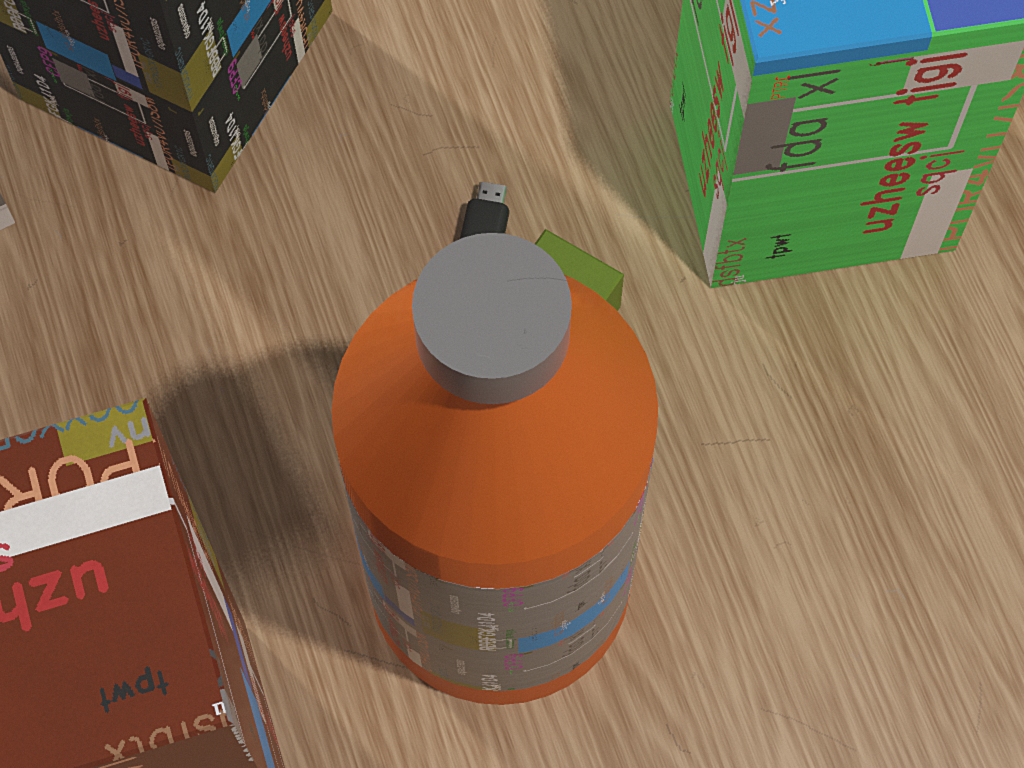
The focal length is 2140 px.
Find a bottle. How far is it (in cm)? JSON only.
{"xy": [496, 469], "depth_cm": 42.3}
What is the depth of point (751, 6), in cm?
48.6
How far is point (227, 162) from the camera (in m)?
0.604
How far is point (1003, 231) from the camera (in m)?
0.601
